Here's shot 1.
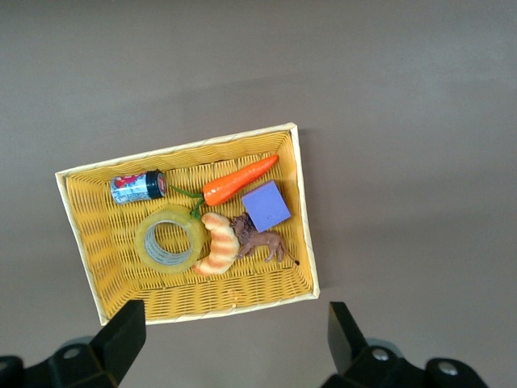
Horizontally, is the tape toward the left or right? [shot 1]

Left.

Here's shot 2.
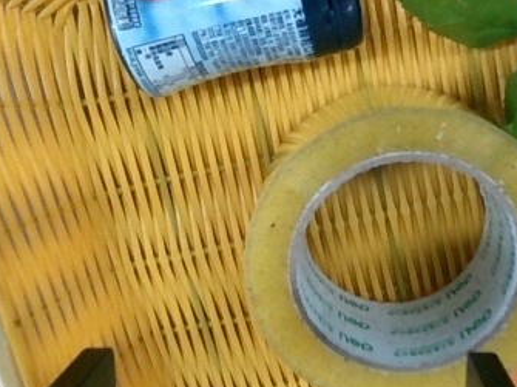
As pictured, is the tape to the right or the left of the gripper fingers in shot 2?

Right.

